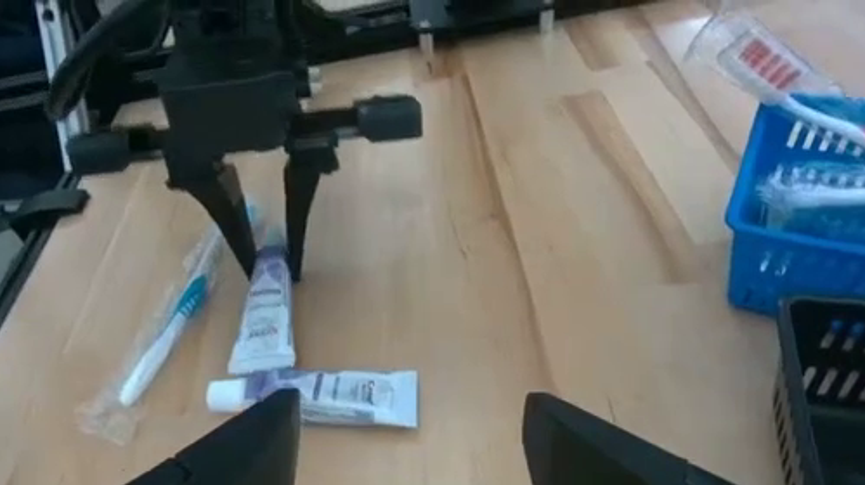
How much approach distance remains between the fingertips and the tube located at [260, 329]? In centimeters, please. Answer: 18 centimeters.
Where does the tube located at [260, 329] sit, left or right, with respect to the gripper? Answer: Left.
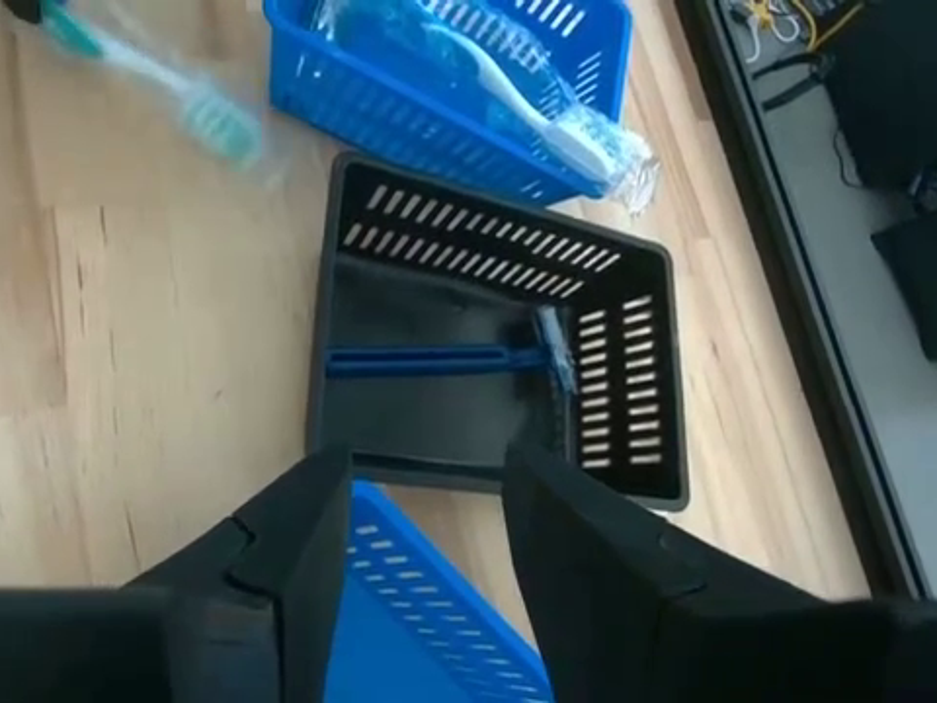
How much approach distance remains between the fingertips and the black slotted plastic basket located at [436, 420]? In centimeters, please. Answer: 14 centimeters.
